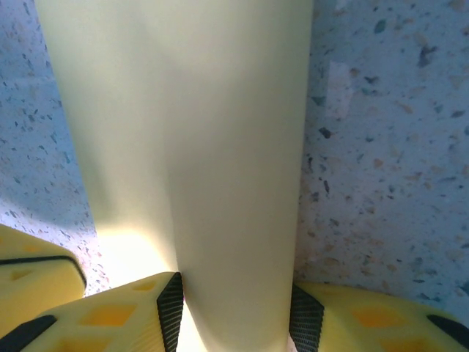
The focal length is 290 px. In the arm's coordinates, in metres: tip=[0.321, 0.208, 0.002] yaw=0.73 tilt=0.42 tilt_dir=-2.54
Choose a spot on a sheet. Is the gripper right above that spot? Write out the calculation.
Sheet: pixel (220, 147)
Spot straight below the gripper: (239, 285)
Offset right in the picture ≈ -0.003 m
Offset up in the picture ≈ 0.047 m
Picture right, in the arm's axes = (cos(yaw), sin(yaw)) = (cos(0.73), sin(0.73)) = (0.745, 0.667)
Picture up, in the arm's axes = (-sin(yaw), cos(yaw)) = (-0.667, 0.745)
Move = offset right · picture right + offset up · picture up = -0.003 · (0.745, 0.667) + 0.047 · (-0.667, 0.745) = (-0.034, 0.033) m
Target = tip + move = (0.321, 0.208) + (-0.034, 0.033) = (0.287, 0.241) m
Length of the move = √((-0.034)² + 0.033²) = 0.047 m
Lined up (within 0.02 m)? 0.047 ≥ 0.02, so no
